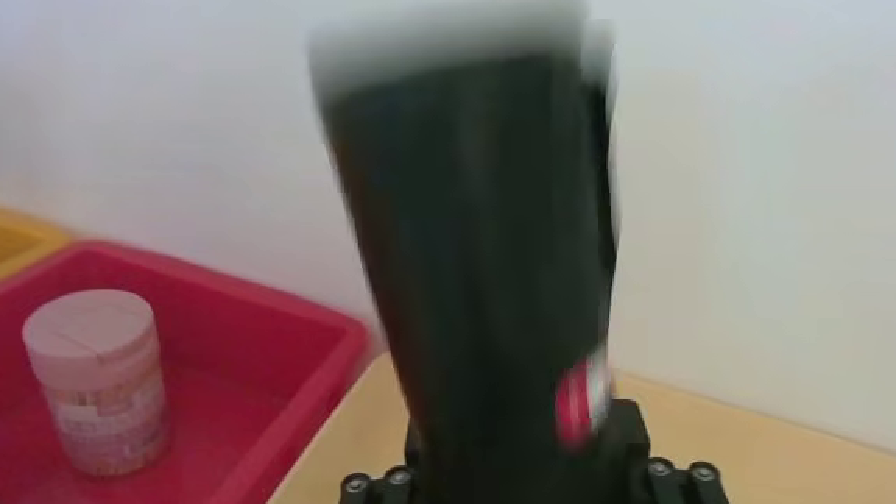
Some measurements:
What's the physical length of the pink-lidded jar at pixel (x=91, y=340) in cm? About 8.8 centimetres
Looking at this photo, what's the depth of the pink-lidded jar at pixel (x=91, y=340) in cm? About 25.9 centimetres
